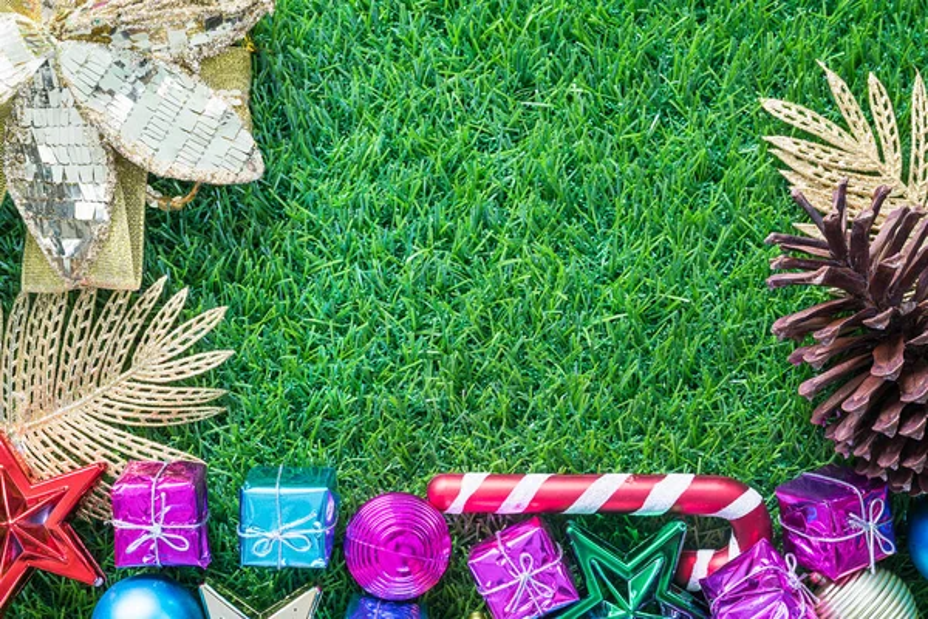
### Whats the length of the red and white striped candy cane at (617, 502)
Estimated 4.0 inches.

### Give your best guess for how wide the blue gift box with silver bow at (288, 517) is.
Close to 1.2 inches.

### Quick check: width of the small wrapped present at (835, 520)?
Somewhere near 1.2 inches.

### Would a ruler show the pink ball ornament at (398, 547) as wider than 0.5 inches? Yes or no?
Yes.

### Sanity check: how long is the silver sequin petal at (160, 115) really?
About 2.8 inches, I think.

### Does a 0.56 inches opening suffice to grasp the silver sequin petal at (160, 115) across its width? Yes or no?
No.

